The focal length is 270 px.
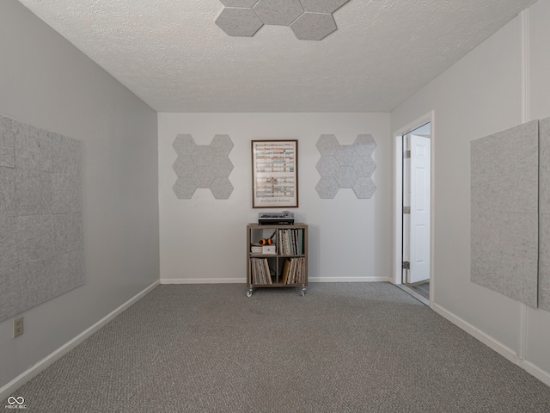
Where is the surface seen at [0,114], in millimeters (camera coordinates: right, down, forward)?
(-1516, -505, 1517)

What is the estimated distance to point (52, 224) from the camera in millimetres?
1869

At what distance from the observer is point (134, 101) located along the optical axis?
3027 millimetres

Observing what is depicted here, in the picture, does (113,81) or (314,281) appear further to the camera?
(314,281)

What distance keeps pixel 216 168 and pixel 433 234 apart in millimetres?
2641

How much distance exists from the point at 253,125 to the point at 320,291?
90.3 inches

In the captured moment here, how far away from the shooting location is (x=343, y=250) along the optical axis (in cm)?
370

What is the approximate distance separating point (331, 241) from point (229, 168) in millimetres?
1673

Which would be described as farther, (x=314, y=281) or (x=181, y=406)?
(x=314, y=281)

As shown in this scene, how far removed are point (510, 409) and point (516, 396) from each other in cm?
15

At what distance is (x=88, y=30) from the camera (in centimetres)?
188

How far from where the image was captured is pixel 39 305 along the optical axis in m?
1.77

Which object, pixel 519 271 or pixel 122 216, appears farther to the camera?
pixel 122 216

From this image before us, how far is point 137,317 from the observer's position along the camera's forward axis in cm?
260

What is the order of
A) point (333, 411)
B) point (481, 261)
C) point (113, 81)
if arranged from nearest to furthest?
1. point (333, 411)
2. point (481, 261)
3. point (113, 81)

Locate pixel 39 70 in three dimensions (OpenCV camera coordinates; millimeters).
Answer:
(-1522, -873, 1771)

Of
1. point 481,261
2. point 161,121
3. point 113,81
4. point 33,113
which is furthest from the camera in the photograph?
point 161,121

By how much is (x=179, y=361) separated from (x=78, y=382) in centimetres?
57

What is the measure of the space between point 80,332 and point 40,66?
1914mm

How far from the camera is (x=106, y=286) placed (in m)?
2.48

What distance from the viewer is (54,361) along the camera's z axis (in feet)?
6.11

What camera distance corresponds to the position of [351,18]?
1.78 meters

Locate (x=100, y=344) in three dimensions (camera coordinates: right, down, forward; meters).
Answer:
(-1.33, 1.05, 2.09)
